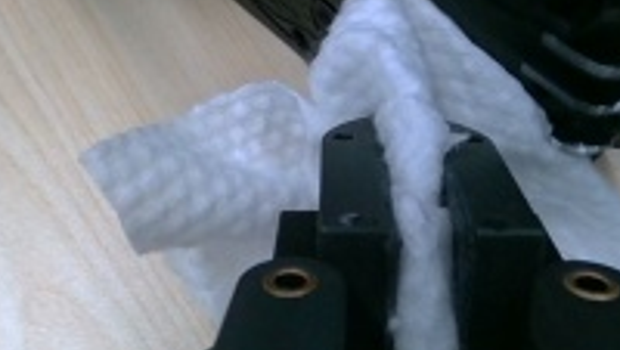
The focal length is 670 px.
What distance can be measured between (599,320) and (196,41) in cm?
12.0

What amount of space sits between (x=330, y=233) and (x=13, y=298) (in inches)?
3.36

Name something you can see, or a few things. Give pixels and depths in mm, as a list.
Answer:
- crumpled white wipe [221, 171]: 88 mm

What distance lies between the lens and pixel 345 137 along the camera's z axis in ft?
0.295

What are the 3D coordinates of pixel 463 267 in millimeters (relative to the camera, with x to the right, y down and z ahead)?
(17, 10, 76)

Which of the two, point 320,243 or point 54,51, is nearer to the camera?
point 320,243

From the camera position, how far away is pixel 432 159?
0.290 feet

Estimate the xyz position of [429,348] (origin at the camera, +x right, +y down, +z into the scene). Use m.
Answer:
(0.013, 0.019, 0.077)

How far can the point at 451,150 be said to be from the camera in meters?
0.090

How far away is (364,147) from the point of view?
8.8 centimetres

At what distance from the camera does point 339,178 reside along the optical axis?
82mm

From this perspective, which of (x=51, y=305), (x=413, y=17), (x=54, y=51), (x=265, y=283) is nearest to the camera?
(x=265, y=283)

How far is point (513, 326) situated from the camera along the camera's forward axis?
0.073 m

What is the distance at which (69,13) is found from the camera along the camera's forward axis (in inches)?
6.50

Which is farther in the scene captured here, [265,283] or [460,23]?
[460,23]

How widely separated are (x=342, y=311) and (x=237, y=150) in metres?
0.033

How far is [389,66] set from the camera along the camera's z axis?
8.9cm
